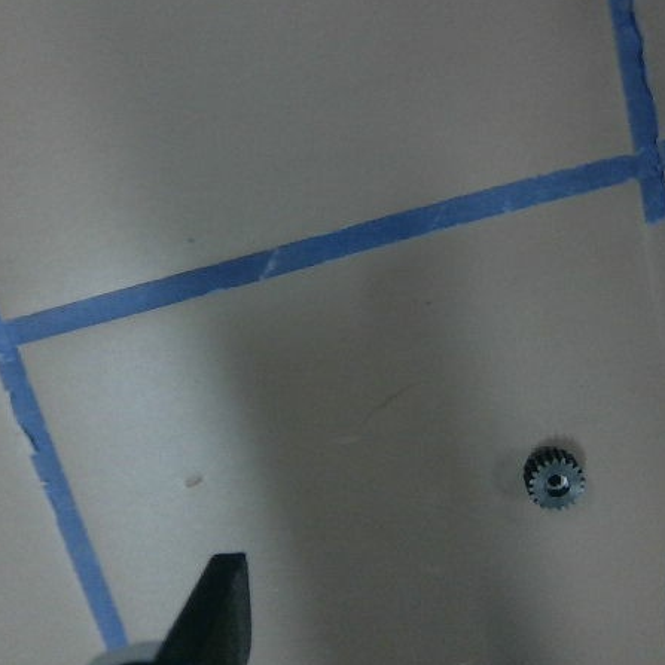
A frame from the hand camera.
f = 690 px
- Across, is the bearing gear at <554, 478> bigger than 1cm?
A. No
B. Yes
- B
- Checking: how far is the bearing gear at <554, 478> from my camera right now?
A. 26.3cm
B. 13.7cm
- A
